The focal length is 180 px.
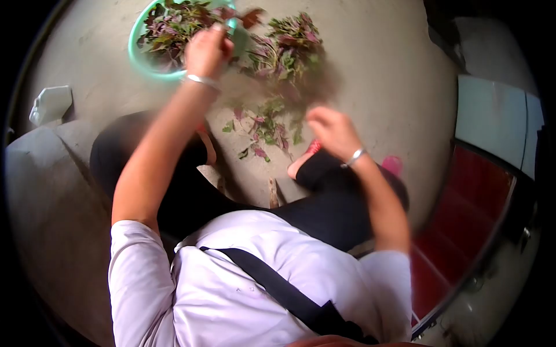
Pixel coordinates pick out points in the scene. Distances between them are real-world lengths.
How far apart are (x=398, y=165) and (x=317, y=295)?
3.155 ft

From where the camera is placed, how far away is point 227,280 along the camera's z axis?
14.9cm

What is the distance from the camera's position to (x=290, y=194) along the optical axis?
75.5cm

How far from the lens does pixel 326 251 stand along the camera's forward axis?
8.61 inches

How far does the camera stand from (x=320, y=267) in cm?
19.0

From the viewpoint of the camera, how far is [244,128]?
0.61 meters

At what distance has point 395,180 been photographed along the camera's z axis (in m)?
0.87

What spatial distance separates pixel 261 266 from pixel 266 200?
550 millimetres

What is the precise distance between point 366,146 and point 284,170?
0.42m

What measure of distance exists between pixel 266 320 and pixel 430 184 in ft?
4.66

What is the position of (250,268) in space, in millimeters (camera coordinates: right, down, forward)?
(-31, 111, 181)

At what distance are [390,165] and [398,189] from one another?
0.570ft

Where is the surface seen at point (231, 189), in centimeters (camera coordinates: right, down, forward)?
(-17.8, 7.1, 69.0)

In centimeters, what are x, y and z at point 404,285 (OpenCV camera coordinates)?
(19.0, 16.8, 17.0)

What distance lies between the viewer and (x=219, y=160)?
2.061ft

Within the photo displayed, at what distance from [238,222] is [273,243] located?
0.09 m

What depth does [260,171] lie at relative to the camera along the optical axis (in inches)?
27.07

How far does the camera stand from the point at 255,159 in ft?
2.18
